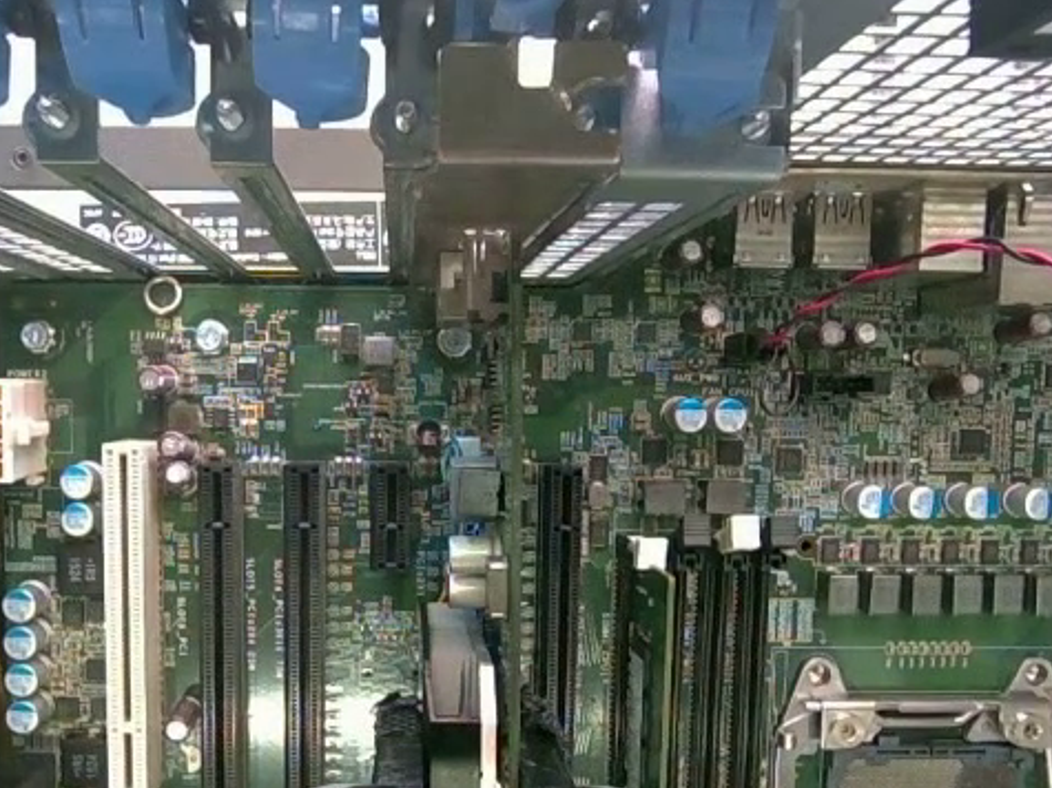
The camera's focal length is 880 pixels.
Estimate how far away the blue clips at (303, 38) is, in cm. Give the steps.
Real size ~ 1.1 cm
Edge pixels: (252, 41), (362, 36)
Apparent size = sqrt((362 - 252)**2 + (41 - 36)**2) = 110 px
Depth = focal length * real size / apparent size = 880 * 1.1 / 110 = 8.8 cm
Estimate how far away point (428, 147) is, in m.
0.103
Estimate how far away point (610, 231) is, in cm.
13.8
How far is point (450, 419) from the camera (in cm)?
21.2
